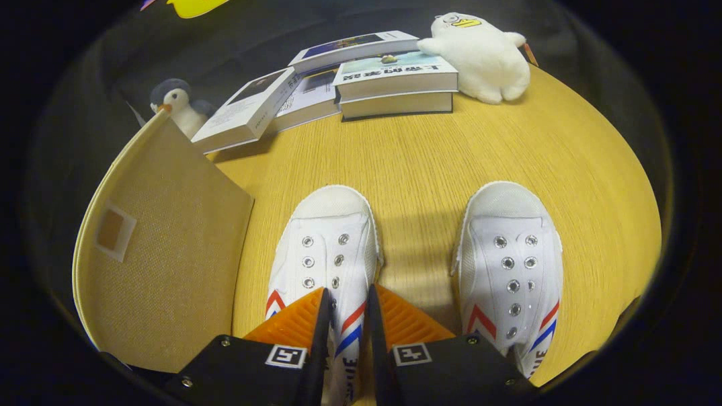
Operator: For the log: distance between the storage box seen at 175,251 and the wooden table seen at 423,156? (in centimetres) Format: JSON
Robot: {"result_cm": 27.2}
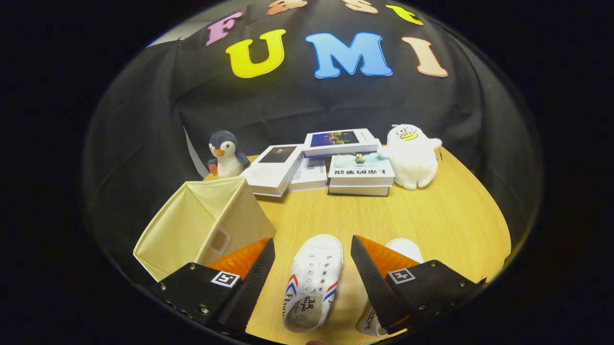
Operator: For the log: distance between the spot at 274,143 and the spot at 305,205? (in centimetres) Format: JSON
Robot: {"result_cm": 53.6}
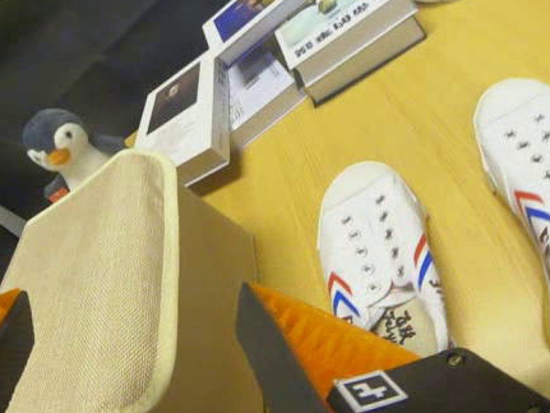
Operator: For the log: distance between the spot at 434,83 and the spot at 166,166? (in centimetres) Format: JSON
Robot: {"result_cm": 28.5}
